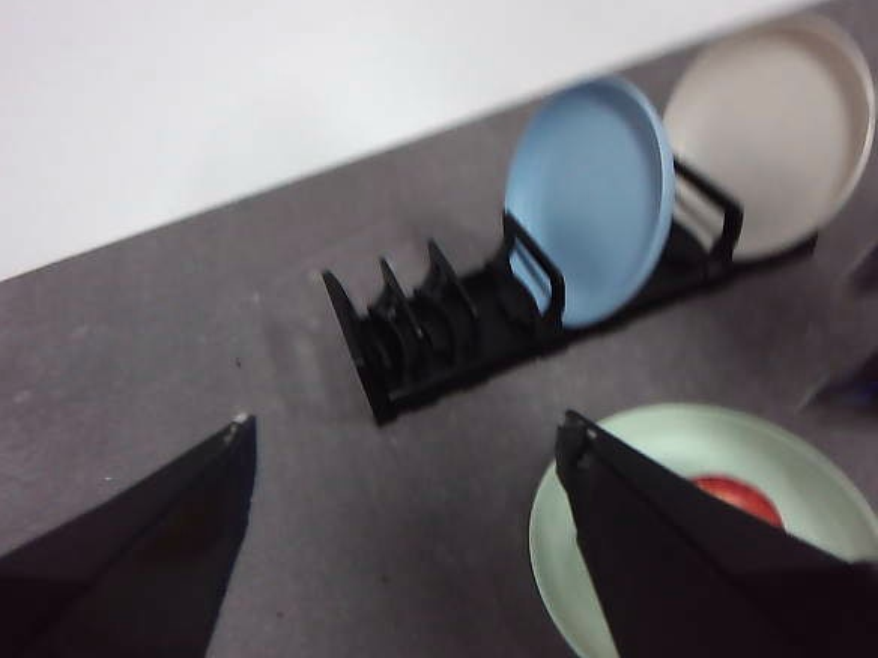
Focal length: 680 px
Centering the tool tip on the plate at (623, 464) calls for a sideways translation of 3.3 centimeters to the right.
